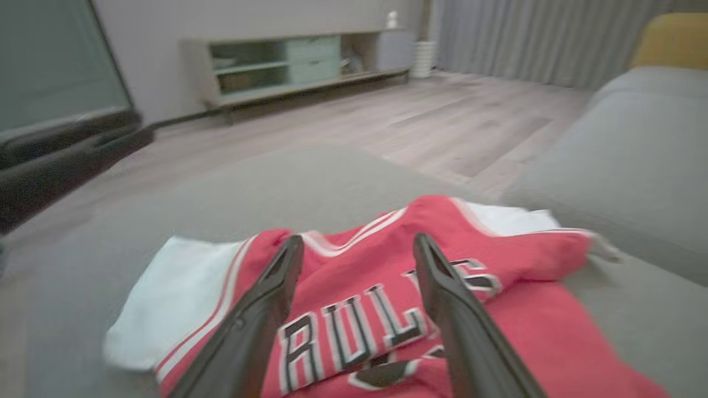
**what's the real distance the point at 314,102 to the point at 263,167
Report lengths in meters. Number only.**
2.044

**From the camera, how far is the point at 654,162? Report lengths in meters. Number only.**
0.448

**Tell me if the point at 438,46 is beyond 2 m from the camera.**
yes

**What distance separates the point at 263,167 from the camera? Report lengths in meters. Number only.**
0.454

